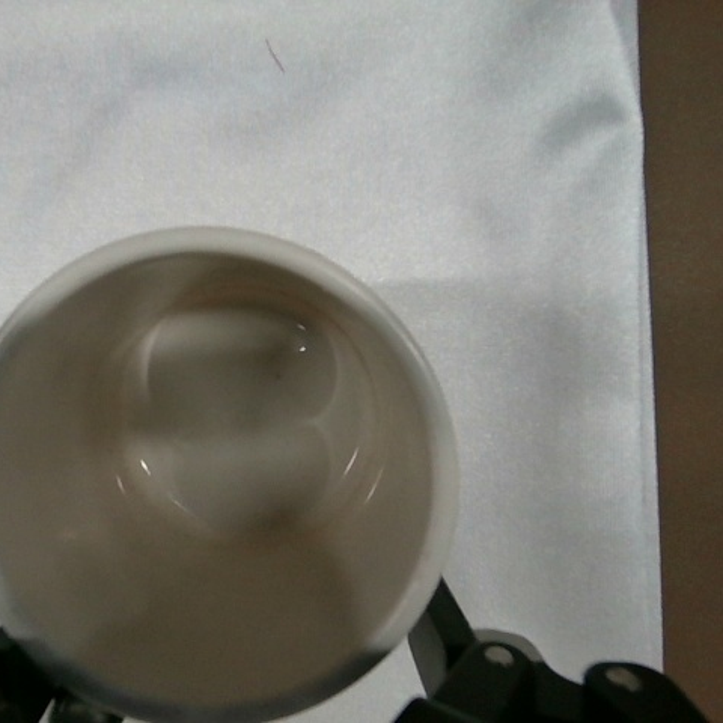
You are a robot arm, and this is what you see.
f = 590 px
jaw alignment to the cup seen at 208,466: left 1.2 centimetres and up 2.6 centimetres
hand-frame displacement to the cloth seen at 449,146: right 6.2 centimetres, up 12.4 centimetres and forward 2.9 centimetres
forward reach from the jaw tips to the cup seen at 208,466: 2.1 centimetres
